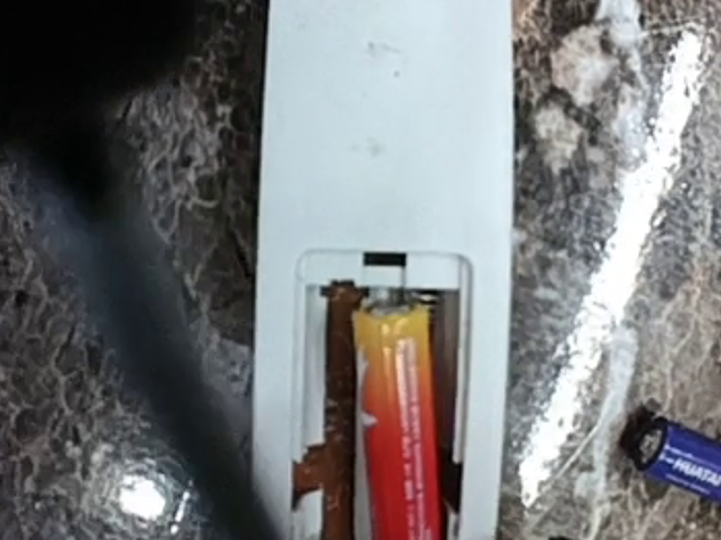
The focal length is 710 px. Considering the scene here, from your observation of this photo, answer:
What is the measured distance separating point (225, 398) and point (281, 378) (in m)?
0.025

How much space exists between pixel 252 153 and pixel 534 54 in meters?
0.051

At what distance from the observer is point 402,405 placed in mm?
95

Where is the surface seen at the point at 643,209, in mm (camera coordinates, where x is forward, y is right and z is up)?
(116, 49, 10)

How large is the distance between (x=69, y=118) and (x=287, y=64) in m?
0.046

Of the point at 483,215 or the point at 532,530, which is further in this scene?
the point at 532,530

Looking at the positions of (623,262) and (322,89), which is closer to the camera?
(322,89)

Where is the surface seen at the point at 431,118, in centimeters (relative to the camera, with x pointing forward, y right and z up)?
(9.5, 1.0, 2.1)

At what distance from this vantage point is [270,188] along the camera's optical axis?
9.5cm

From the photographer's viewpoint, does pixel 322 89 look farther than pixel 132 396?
No

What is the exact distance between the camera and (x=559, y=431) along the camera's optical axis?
0.384ft

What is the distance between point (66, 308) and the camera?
11.6 centimetres

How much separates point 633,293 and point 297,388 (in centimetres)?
6.0

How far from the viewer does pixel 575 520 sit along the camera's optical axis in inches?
4.63

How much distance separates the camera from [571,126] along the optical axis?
0.116 meters

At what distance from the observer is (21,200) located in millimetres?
116

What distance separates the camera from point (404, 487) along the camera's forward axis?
9.6 centimetres

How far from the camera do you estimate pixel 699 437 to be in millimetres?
110

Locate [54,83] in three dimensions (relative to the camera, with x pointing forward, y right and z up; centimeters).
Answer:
(11.5, -5.5, 3.3)

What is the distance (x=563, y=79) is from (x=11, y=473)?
122 millimetres
